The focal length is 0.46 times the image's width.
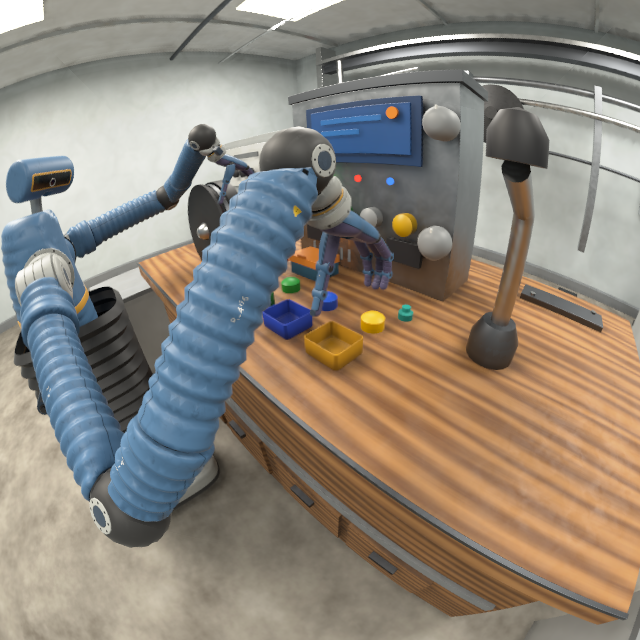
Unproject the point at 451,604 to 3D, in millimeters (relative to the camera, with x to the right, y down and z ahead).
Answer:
(416, 901, 543)

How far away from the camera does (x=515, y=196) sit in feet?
1.129

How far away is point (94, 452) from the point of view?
27.1 centimetres

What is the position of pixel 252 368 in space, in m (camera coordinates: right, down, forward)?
(-0.145, 0.104, 0.610)

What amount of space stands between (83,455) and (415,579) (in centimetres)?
87.9

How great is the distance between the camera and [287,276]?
3.326 ft

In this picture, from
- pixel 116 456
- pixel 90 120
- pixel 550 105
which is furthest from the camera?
pixel 90 120

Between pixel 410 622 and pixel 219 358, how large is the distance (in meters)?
1.187

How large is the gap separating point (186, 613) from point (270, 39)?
6.069 metres

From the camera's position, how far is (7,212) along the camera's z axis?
2.123 meters

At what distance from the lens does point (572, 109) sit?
1521mm

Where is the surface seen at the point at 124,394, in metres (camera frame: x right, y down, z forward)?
(-0.635, 0.242, 0.784)

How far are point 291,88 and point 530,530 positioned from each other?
21.197ft

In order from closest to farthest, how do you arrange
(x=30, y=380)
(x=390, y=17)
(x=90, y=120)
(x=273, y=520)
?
(x=30, y=380), (x=273, y=520), (x=390, y=17), (x=90, y=120)

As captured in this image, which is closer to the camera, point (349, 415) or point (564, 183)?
point (349, 415)

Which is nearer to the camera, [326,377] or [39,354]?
[39,354]

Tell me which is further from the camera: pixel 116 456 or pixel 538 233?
pixel 538 233

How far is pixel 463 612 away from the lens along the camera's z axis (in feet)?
1.684

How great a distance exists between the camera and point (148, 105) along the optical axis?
300.3 centimetres

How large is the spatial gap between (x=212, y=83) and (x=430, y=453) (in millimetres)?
5483

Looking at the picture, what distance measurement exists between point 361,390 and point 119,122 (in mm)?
4789

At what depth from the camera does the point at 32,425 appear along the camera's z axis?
130.0cm

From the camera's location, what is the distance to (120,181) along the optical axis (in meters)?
3.261
